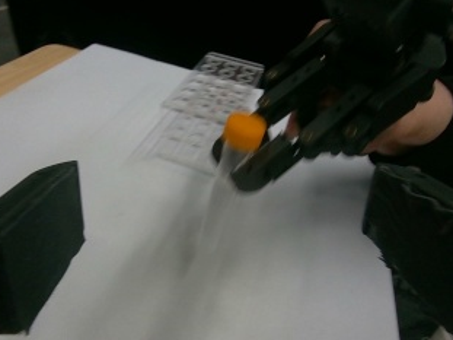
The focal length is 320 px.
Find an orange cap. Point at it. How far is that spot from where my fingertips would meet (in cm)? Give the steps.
Where the fingertips would meet: pixel (222, 183), depth ≈ 11.2 cm
Orange cap: pixel (246, 124), depth ≈ 16.4 cm
Ahead = object depth − fingertip depth = 16.4 − 11.2 = 5.2 cm
Right of the fingertips ≈ 1.8 cm
Down from the fingertips ≈ -2.7 cm
Straight-line distance = √(ahead² + right² + down²) = √(5.2² + 1.8² + (-2.7)²) = 6.1 cm
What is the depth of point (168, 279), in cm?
26.0
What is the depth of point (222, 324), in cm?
23.8
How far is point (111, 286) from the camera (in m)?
0.25
